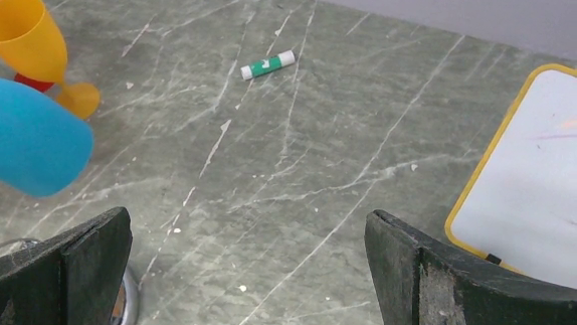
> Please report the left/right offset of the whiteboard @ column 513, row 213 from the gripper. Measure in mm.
right 267 mm
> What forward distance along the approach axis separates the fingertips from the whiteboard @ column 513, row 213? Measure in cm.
14.5 cm
